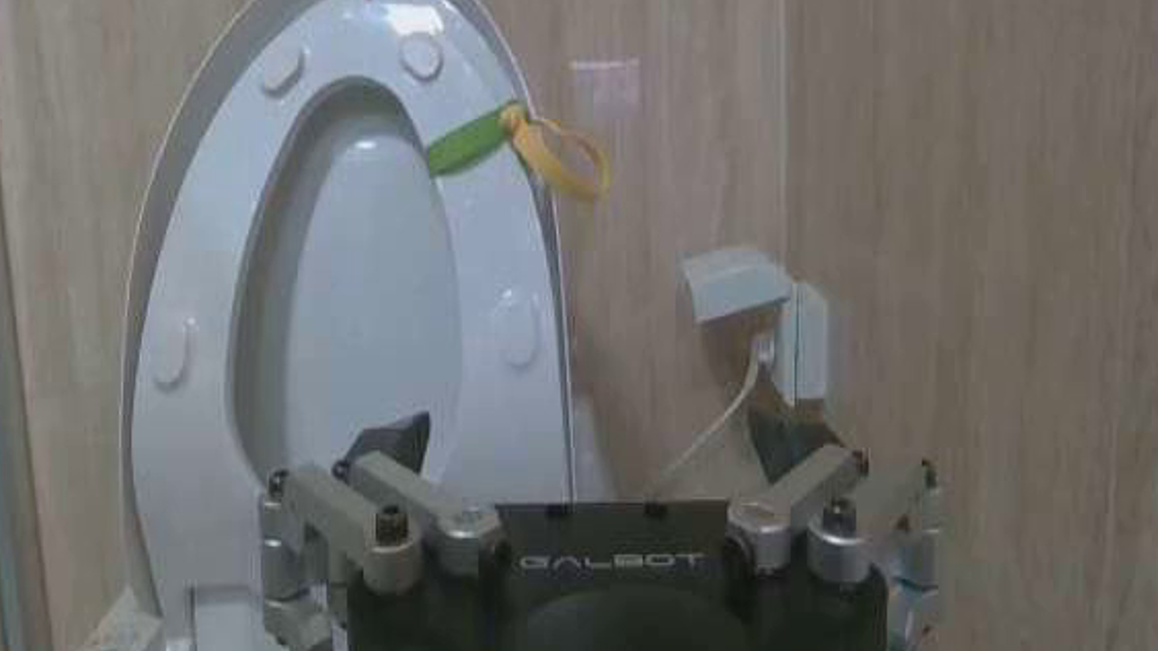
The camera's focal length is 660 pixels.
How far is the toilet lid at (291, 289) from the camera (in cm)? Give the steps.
Real size: about 36.6 cm
Edges: (128, 297), (559, 276)
Apparent size = sqrt((559 - 128)^2 + (297 - 276)^2) = 432 px
Depth = focal length * real size / apparent size = 660 * 36.6 / 432 = 55.9 cm
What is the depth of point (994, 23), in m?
0.460
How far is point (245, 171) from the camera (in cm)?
57.9
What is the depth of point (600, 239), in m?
0.884
